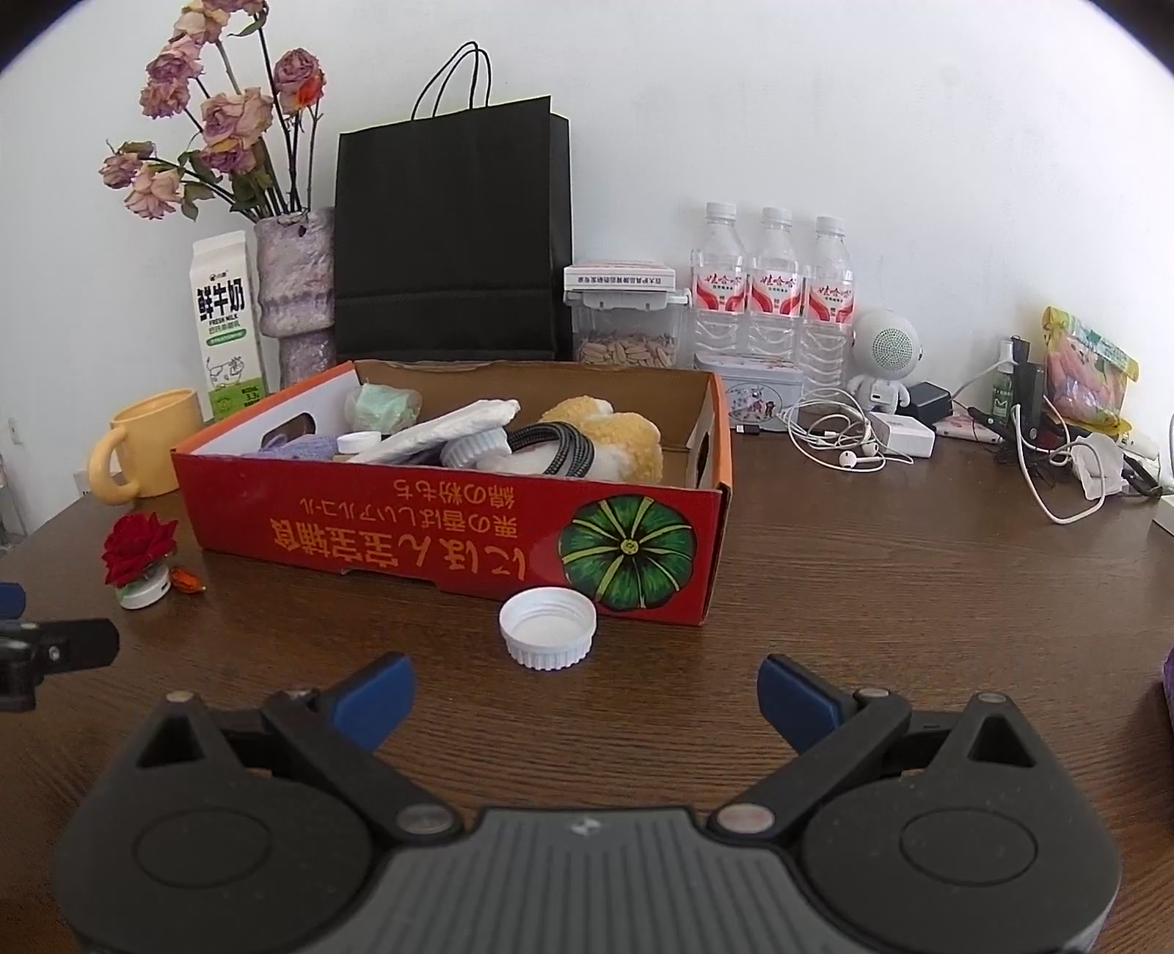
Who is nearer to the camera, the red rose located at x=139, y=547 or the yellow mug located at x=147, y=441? the red rose
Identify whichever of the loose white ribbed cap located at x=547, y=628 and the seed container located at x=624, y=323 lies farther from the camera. Looks like the seed container.
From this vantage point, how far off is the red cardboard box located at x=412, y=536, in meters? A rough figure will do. The camera is 0.26m from the red cardboard box located at x=412, y=536.
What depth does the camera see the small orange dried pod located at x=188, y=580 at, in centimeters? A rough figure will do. Approximately 26cm.
